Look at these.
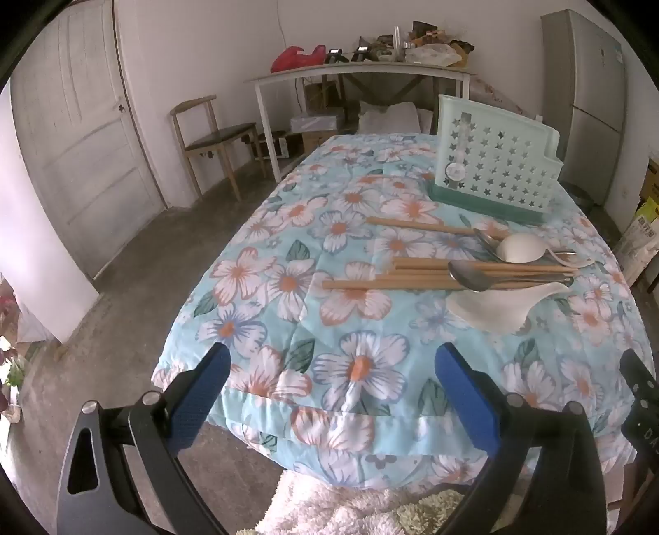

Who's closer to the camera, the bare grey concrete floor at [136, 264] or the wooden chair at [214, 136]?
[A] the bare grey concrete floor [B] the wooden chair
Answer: [A]
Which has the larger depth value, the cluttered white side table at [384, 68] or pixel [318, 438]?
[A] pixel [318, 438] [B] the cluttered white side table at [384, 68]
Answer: [B]
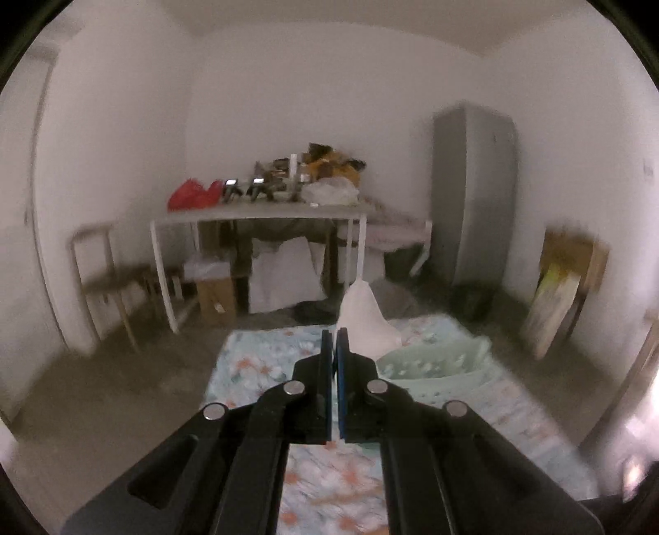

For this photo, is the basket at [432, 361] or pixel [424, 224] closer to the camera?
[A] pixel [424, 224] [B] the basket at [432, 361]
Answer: [B]
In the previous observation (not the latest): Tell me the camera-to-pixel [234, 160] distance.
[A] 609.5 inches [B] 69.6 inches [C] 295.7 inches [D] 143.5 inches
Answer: [B]
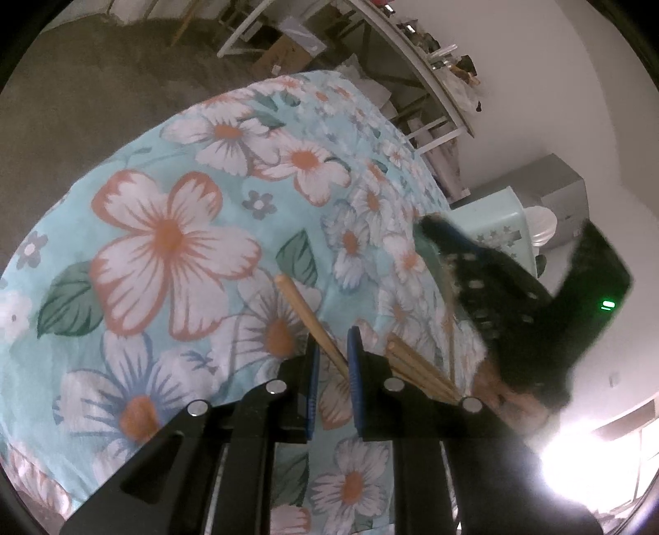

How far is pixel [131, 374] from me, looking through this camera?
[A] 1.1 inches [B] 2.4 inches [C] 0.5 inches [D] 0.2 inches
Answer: [B]
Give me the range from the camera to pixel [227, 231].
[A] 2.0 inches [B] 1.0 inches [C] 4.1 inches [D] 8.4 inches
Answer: [C]
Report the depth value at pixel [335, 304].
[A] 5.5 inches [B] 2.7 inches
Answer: [A]
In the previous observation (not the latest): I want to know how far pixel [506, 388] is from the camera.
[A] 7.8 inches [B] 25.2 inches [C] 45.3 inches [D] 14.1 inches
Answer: [D]
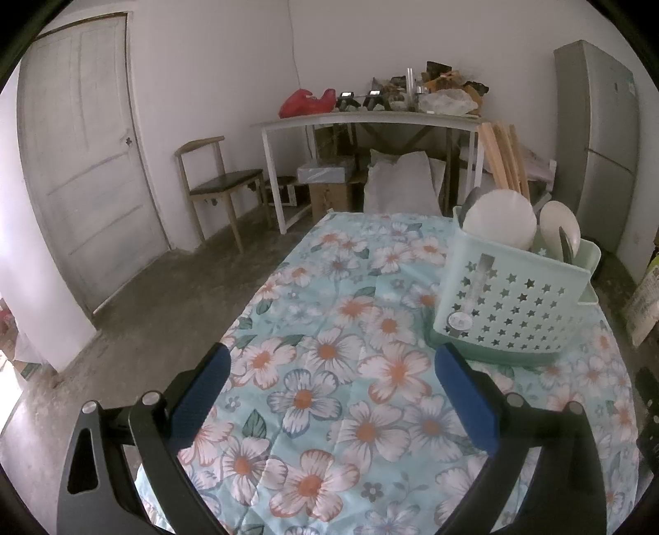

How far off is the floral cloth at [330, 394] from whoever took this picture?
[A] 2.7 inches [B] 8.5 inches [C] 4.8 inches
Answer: [B]
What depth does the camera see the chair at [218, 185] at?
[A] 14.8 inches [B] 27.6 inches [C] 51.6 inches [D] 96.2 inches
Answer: [C]
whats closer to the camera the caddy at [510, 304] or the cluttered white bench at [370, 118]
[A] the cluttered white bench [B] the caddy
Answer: [B]
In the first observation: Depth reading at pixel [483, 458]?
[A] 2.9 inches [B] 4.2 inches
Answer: [B]
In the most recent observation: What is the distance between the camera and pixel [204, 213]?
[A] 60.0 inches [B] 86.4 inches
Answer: [A]
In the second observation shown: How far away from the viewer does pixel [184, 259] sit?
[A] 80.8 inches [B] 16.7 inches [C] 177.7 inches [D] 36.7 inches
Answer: [A]
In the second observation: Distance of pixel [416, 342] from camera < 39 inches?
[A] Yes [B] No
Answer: [A]
